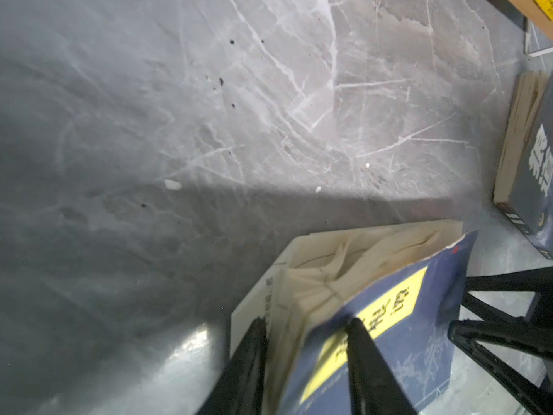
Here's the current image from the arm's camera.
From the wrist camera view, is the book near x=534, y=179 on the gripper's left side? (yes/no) No
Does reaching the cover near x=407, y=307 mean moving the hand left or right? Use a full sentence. The lateral correction needed for the cover near x=407, y=307 is to the right.
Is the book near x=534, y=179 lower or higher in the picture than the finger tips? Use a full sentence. The book near x=534, y=179 is higher in the picture.
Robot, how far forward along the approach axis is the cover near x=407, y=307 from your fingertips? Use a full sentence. Only counting the approach direction, the cover near x=407, y=307 is forward of the fingertip plane by 2.6 cm.
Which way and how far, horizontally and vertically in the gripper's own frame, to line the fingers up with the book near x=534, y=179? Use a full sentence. To center the book near x=534, y=179 on the tool axis, the gripper moves 24.3 cm right and 3.4 cm down.
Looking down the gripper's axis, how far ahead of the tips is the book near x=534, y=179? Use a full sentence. Counting only the direction the gripper points, the book near x=534, y=179 is ahead of the jaw tips by 19.2 cm.
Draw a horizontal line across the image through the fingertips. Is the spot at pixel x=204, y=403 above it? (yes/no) No.
